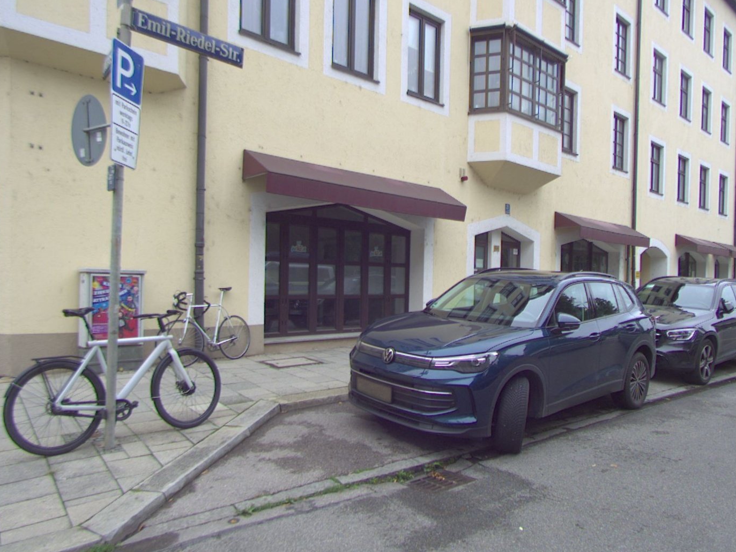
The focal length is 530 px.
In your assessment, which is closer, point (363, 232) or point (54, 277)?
point (54, 277)

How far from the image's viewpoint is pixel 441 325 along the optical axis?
17.0ft

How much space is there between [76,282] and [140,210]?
1.29m

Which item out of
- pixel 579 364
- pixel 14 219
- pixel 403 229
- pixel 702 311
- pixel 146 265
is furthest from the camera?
pixel 403 229

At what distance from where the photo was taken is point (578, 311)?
615 cm

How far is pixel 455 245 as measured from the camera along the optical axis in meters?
12.3

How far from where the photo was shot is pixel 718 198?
24.8 meters

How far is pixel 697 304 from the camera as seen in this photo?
9007mm

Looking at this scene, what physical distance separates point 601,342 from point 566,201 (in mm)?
10858

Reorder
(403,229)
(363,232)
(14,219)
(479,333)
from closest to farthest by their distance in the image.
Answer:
(479,333)
(14,219)
(363,232)
(403,229)

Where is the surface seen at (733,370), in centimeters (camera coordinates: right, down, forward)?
(644, 160, 936)

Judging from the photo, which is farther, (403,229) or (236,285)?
(403,229)

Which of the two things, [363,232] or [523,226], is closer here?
[363,232]

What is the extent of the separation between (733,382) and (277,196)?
783cm

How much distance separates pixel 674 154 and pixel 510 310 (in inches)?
718

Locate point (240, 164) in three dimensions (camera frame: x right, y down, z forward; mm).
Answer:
(-2069, -1736, 8680)

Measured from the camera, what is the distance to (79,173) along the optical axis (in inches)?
274

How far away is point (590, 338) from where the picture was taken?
18.5 feet

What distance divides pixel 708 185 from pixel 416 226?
1953 centimetres

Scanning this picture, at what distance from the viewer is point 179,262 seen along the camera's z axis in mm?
8006

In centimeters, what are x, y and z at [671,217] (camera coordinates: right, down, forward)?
(1205, -225, 2118)

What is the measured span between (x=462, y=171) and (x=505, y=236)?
3832 millimetres

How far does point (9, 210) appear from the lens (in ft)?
21.7
